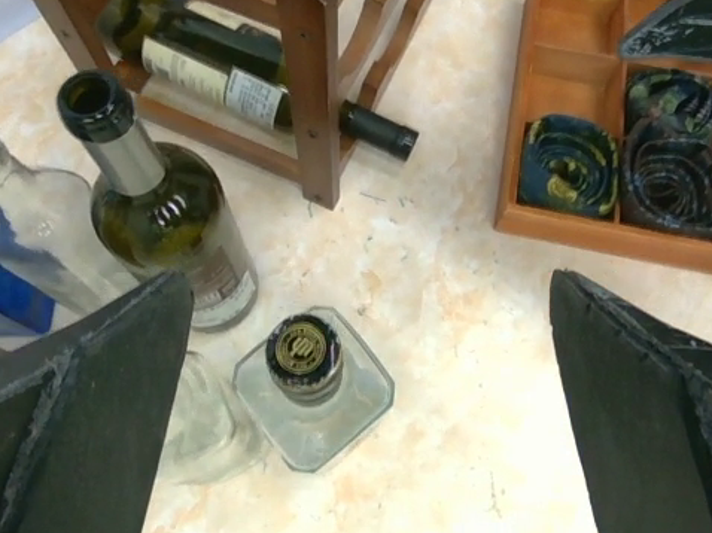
Is 500 millimetres more than the distance from the fingertips to the green wine bottle near column 154, row 209? Answer: yes
